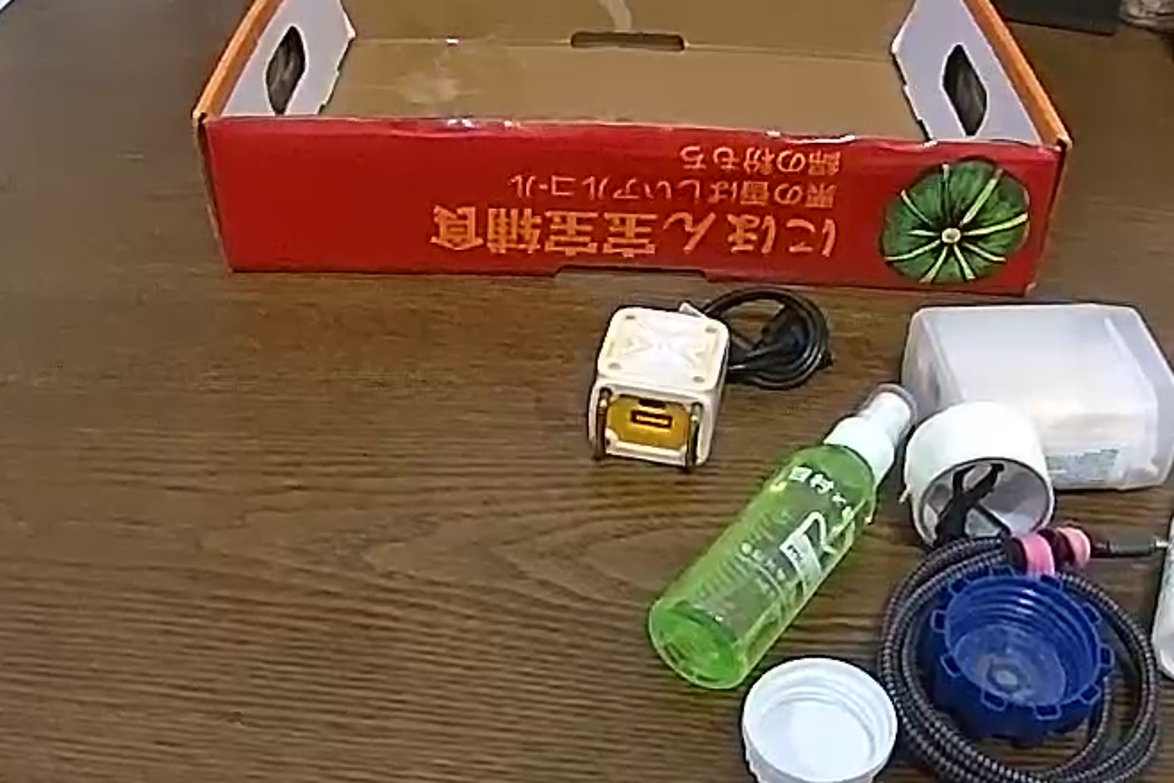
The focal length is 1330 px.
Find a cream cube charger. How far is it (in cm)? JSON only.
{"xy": [661, 386], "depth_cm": 41.7}
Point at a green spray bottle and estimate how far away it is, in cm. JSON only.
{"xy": [762, 550], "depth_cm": 36.7}
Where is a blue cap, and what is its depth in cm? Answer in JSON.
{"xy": [1017, 653], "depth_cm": 35.6}
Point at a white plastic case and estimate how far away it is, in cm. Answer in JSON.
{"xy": [1048, 389], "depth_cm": 40.4}
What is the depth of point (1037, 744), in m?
0.351
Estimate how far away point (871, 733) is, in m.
0.340
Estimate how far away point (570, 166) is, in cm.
47.6
